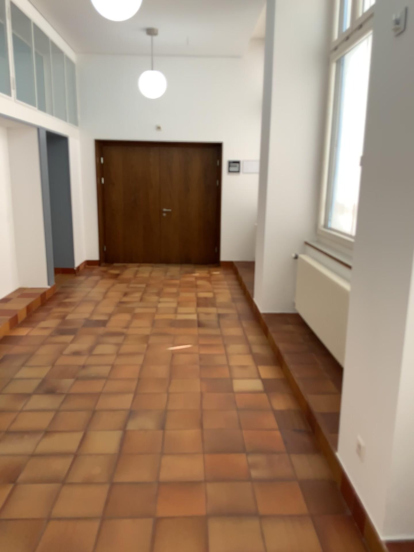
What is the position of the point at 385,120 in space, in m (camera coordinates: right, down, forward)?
(0.74, -0.62, 1.86)

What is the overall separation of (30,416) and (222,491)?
143 centimetres

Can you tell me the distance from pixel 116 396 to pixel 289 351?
156cm

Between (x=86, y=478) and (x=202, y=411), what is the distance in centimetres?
95

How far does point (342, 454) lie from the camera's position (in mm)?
2330

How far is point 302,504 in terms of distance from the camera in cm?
222

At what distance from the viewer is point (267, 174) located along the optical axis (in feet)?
15.8

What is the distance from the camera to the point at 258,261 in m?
4.96

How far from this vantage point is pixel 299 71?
462cm

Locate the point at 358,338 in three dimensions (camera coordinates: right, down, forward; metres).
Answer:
(0.70, 0.32, 2.07)

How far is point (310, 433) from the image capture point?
9.41 ft

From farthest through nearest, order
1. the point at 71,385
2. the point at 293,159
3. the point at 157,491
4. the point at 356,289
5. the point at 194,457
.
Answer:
1. the point at 293,159
2. the point at 71,385
3. the point at 194,457
4. the point at 157,491
5. the point at 356,289

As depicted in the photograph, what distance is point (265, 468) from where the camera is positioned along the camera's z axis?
8.22 ft

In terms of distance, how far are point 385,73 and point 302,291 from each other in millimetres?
2931

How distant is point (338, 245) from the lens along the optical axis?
431cm

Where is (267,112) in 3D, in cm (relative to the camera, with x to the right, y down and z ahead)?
(64, -164, 467)

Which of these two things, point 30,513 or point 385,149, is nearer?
point 385,149

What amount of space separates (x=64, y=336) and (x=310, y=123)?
3.35 meters

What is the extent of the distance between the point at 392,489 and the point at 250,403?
1431 mm

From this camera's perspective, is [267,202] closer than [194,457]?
No

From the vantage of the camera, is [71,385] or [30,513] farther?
[71,385]

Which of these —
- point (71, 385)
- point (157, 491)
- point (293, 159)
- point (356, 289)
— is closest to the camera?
point (356, 289)

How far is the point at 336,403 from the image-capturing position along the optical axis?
3.04 meters
